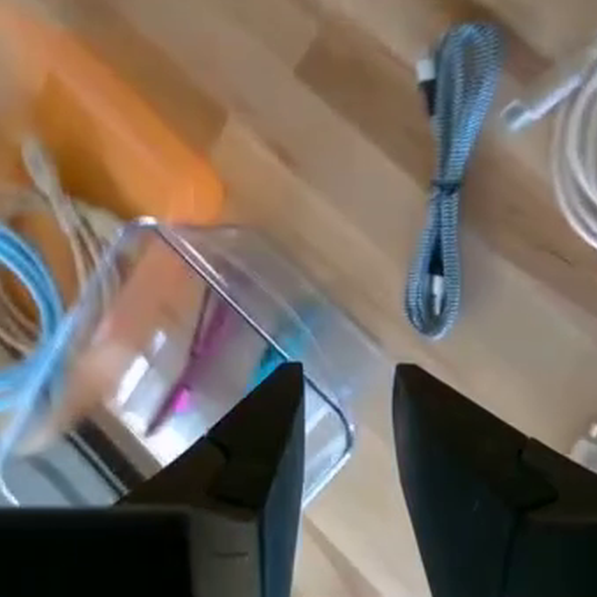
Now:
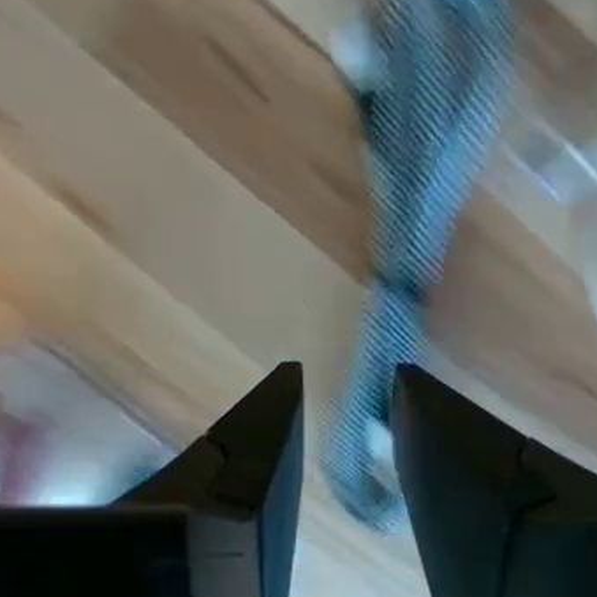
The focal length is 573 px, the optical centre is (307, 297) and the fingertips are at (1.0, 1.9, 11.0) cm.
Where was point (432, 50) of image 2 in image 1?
[458, 58]
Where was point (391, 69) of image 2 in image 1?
[445, 72]
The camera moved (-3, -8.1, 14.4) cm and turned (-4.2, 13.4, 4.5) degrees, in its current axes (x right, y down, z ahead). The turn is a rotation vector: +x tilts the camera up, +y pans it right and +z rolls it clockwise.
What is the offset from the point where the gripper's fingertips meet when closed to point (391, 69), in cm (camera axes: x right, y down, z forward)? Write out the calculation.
Same point in image 1: (445, 72)
Lens distortion: small
Without the rotation = (445, 72) rotated by (4.2, -13.4, -4.5) degrees = (291, 23)
Disparity in x = 291 - 391 = -100 px
Pixels from centre = 291 - 307 = -16 px
Depth = (focal length * move right - pixels from centre * move ahead) / disparity = (573 * (-3) - (-16) * 14.4) / (-100) = (-1719 - (-230.4)) / (-100) = -1488.6 / (-100) = 14.9 cm
Right of the camera = (x - centre x) * depth / focal length = (391 - 307) * 14.9 / 573 = 2.2 cm
Down from the camera = (y - centre y) * depth / focal length = (69 - 297) * 14.9 / 573 = -5.9 cm
From the fingertips = (right, down, depth) - fingertips = (2.2, -5.9, 14.9) - (1.0, 1.9, 11.0) = (1.2, -7.8, 3.9) cm
Between the fingers? no
